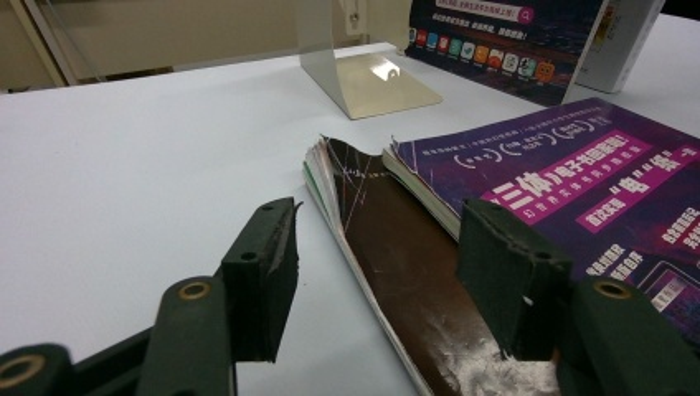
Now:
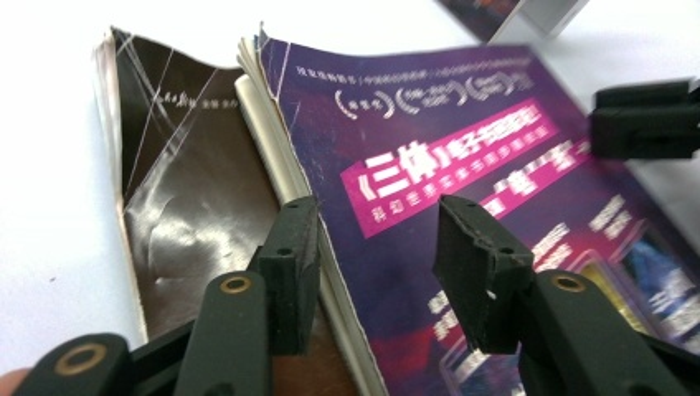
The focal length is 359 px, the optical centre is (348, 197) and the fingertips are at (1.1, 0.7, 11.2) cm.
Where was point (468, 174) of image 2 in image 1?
[581, 185]
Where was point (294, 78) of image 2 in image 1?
[423, 158]
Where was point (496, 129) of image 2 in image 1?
[592, 154]
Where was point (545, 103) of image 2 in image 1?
[628, 130]
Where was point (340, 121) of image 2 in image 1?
[464, 172]
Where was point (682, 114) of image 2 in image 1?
out of view
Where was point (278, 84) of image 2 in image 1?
[414, 164]
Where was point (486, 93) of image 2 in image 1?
[572, 134]
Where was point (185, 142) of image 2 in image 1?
[367, 197]
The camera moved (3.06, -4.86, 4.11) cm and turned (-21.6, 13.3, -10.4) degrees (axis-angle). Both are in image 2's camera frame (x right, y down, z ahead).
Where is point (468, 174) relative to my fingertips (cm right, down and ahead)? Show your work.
Same point in image 1: (581, 185)
Lens distortion: small
Without the rotation = (581, 185) rotated by (21.6, -13.3, 10.4) degrees = (497, 86)
Parallax in y = 86 − 174 = -88 px
Pixels from centre = 86 − 197 = -111 px
Depth = (focal length × move down − pixels from centre × move ahead) / parallax = (359 × (-4.86) − (-111) × 4.11) / (-88) = (-1744.74 − (-456.21)) / (-88) = -1288.53 / (-88) = 14.6 cm
Right of the camera = (x − centre x) × depth / focal length = (468 − 348) × 14.6 / 359 = 4.9 cm
Down from the camera = (y − centre y) × depth / focal length = (174 − 197) × 14.6 / 359 = -0.9 cm
From the fingertips = (right, down, depth) − fingertips = (4.9, -0.9, 14.6) − (1.1, 0.7, 11.2) = (3.8, -1.6, 3.4) cm
Between the fingers? no
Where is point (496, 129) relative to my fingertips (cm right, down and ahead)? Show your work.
Same point in image 1: (592, 154)
Lens distortion: small
Without the rotation = (592, 154) rotated by (21.6, -13.3, 10.4) degrees = (517, 57)
Parallax in y = 57 − 129 = -72 px
Pixels from centre = 57 − 197 = -140 px
Depth = (focal length × move down − pixels from centre × move ahead) / parallax = (359 × (-4.86) − (-140) × 4.11) / (-72) = (-1744.74 − (-575.4)) / (-72) = -1169.34 / (-72) = 16.2 cm
Right of the camera = (x − centre x) × depth / focal length = (496 − 348) × 16.2 / 359 = 6.7 cm
Down from the camera = (y − centre y) × depth / focal length = (129 − 197) × 16.2 / 359 = -3.1 cm
From the fingertips = (right, down, depth) − fingertips = (6.7, -3.1, 16.2) − (1.1, 0.7, 11.2) = (5.6, -3.8, 5.0) cm
Between the fingers? no
